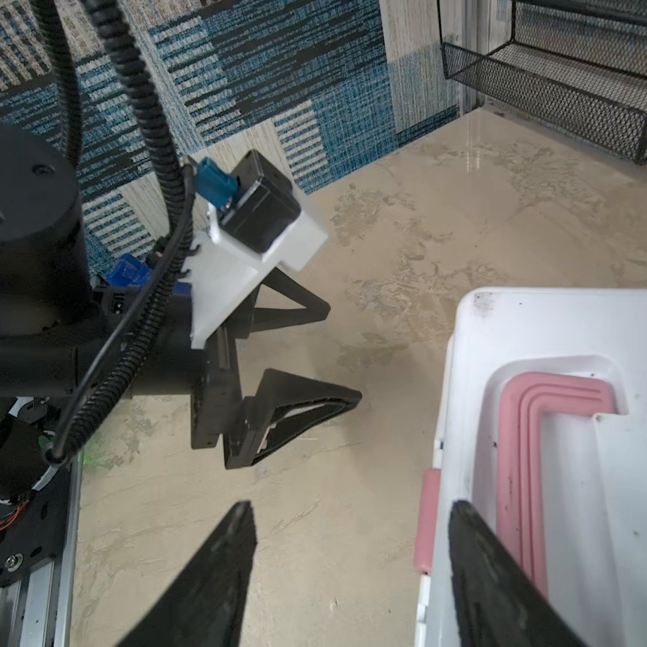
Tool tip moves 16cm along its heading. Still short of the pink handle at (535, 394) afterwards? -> no
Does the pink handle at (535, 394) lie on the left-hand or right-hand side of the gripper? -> right
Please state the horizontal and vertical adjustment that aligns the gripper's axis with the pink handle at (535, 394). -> right: 9.1cm and down: 2.2cm
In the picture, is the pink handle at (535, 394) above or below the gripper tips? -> above
